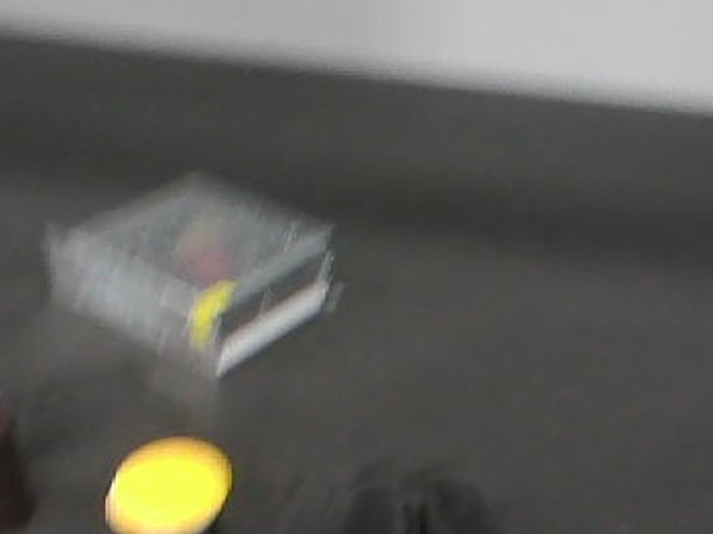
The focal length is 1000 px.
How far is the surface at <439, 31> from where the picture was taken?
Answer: 888 mm
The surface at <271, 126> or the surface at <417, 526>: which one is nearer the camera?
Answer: the surface at <417, 526>
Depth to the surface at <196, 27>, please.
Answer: 945 mm
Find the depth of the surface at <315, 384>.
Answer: 509 mm
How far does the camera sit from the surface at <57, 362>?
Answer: 522 mm
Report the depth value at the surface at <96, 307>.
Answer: 558 mm
